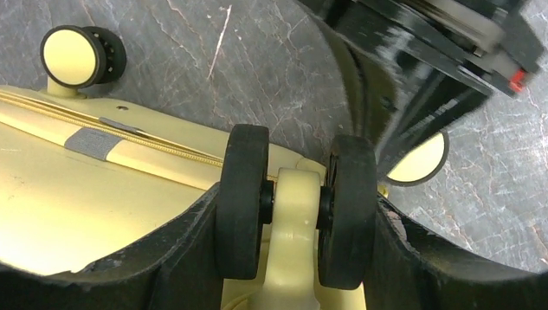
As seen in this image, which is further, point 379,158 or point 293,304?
point 379,158

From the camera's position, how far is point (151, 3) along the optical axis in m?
0.345

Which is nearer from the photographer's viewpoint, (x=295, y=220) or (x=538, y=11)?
(x=295, y=220)

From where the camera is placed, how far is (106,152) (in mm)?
230

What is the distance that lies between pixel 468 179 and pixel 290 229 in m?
0.209

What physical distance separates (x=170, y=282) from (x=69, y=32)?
327mm

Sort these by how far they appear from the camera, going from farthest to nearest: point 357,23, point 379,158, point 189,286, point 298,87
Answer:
1. point 298,87
2. point 379,158
3. point 357,23
4. point 189,286

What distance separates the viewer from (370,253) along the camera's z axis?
0.115 m

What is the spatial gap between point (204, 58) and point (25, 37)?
0.739ft

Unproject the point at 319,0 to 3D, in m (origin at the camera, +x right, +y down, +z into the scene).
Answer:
(0.015, -0.051, 0.121)

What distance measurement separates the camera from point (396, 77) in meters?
0.116

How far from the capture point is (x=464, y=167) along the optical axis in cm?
27.5

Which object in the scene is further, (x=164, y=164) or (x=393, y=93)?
(x=164, y=164)

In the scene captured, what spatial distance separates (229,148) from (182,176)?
95mm

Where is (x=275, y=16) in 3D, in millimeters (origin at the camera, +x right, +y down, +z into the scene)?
(2, -113, 302)

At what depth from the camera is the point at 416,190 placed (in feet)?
0.964

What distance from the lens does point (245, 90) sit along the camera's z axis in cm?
33.0

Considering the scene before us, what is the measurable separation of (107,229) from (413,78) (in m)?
0.154

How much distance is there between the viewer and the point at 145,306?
0.210ft

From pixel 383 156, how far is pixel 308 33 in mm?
155

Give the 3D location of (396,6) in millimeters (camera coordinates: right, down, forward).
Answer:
(34, -41, 101)

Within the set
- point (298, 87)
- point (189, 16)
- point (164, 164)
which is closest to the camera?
point (164, 164)

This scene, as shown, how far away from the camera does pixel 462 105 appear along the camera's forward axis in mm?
168
